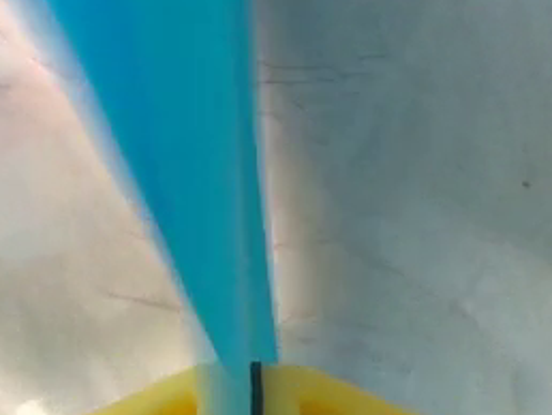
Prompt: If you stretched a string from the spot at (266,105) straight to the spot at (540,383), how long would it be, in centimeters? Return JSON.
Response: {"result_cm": 5.5}

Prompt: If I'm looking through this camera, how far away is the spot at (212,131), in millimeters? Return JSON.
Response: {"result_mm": 113}

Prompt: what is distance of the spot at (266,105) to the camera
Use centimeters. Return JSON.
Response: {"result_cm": 12.9}

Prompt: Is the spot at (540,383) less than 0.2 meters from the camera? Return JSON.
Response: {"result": true}

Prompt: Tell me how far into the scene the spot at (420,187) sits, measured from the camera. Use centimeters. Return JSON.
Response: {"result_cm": 11.7}

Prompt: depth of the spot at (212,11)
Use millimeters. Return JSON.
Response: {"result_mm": 113}

